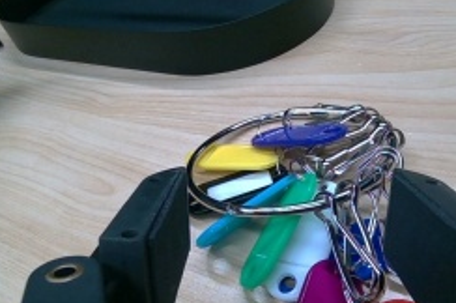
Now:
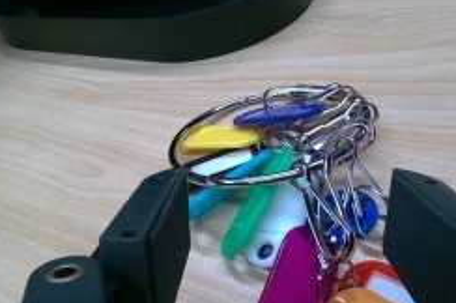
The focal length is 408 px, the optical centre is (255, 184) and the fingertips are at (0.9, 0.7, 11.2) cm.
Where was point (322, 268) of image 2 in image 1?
out of view
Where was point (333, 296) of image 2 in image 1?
out of view
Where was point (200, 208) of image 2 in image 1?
[219, 234]
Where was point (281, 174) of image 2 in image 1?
[305, 205]
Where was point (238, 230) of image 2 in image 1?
[259, 262]
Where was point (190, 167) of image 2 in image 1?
[207, 188]
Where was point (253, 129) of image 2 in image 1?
[272, 151]
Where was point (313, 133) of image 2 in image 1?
[335, 159]
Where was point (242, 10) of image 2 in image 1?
[260, 22]
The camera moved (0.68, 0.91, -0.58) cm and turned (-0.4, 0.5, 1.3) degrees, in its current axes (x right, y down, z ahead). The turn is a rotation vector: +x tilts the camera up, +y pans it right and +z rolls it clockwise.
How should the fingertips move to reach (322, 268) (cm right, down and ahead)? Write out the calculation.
In image 1: out of view, so can't triangulate
Depth by eye ≈ 12.1 cm
Right of the camera = (x - centre x) × depth / focal length = (322 - 255) × 12.1 / 408 = 2.0 cm
Down from the camera = (y - centre y) × depth / focal length = (268 - 184) × 12.1 / 408 = 2.5 cm
From the fingertips = (right, down, depth) - fingertips = (2.0, 2.5, 12.1) - (0.9, 0.7, 11.2) = (1.1, 1.8, 0.9) cm
Between the fingers? no
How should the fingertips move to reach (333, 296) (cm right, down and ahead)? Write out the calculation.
In image 1: out of view, so can't triangulate
Depth by eye ≈ 12.4 cm
Right of the camera = (x - centre x) × depth / focal length = (333 - 255) × 12.4 / 408 = 2.4 cm
Down from the camera = (y - centre y) × depth / focal length = (296 - 184) × 12.4 / 408 = 3.4 cm
From the fingertips = (right, down, depth) - fingertips = (2.4, 3.4, 12.4) - (0.9, 0.7, 11.2) = (1.5, 2.7, 1.2) cm
Between the fingers? no
